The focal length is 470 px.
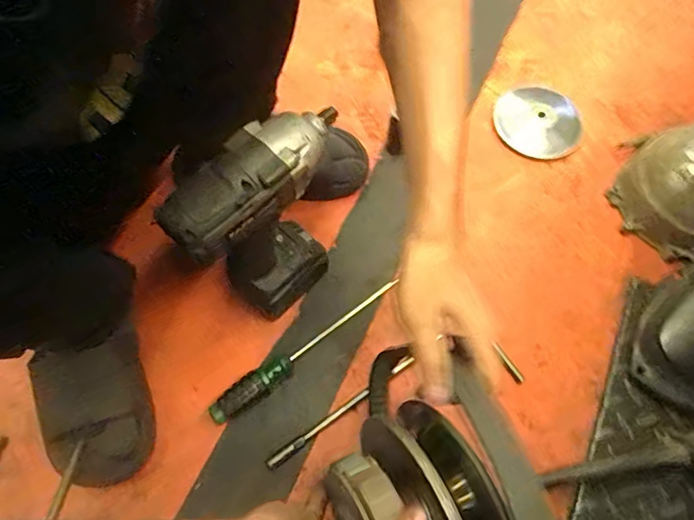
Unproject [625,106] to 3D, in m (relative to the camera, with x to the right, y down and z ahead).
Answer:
(0.441, -0.243, 0.746)

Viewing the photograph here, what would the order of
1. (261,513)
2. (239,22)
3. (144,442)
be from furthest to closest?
(144,442)
(239,22)
(261,513)

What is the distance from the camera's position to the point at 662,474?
524mm

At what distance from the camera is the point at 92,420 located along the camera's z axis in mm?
493

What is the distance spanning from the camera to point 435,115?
13.56 inches

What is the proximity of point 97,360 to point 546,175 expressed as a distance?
2.110ft

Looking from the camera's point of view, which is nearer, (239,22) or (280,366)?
(239,22)

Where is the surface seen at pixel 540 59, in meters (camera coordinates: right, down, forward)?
(0.315, -0.326, 0.764)

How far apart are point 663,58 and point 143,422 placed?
975mm

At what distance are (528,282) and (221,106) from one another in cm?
44.7

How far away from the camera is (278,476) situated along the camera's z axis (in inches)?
20.20

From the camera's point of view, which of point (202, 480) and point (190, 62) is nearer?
point (190, 62)

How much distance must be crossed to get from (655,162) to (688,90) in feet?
0.871

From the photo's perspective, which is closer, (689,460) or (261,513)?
(261,513)

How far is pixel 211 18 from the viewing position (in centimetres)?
42.9

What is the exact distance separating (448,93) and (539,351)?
1.261 ft

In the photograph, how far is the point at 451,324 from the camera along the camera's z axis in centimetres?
33.5

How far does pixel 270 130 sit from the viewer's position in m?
0.397

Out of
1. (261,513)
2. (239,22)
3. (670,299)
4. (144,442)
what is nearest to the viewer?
(261,513)

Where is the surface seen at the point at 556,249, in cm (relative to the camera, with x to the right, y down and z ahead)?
(29.2, -1.4, 65.8)

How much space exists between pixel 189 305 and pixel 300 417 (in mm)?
202

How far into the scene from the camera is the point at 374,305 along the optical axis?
61.2 centimetres

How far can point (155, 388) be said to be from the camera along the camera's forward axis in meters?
0.548
